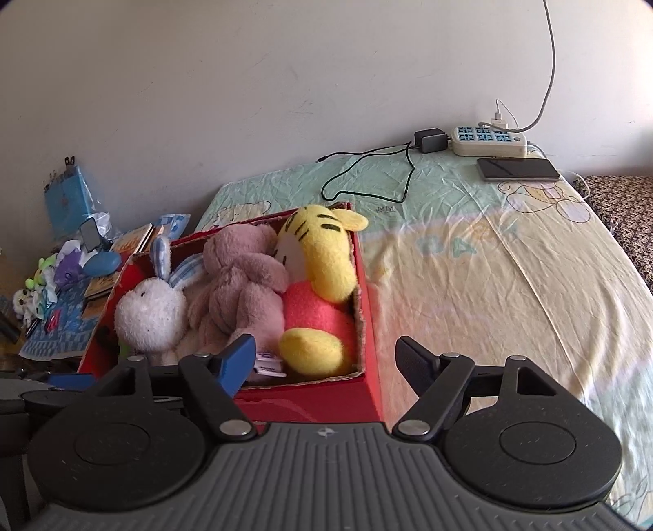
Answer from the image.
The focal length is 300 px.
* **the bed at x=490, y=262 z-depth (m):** 0.363
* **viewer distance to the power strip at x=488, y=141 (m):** 0.528
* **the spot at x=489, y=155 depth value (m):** 0.537
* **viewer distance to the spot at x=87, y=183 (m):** 0.708
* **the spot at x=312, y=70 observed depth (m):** 0.550
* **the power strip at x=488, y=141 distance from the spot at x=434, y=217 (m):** 0.256
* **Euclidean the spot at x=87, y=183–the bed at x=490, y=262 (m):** 1.056
